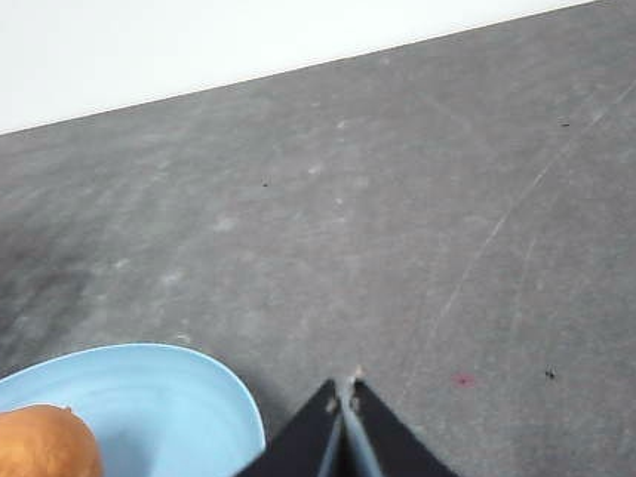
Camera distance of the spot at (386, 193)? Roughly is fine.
That's 453 mm.
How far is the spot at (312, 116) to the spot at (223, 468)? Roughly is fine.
It comes to 397 mm.
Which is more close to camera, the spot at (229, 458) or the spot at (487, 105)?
The spot at (229, 458) is closest.
